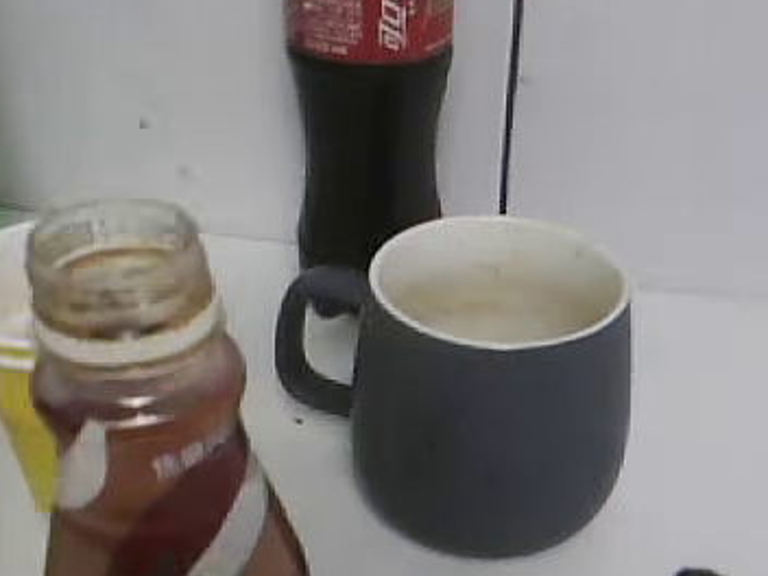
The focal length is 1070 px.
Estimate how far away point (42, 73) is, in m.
0.459
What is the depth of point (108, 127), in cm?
47.0
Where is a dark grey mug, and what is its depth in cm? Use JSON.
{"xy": [485, 402], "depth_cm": 29.4}
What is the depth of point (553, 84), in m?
0.425
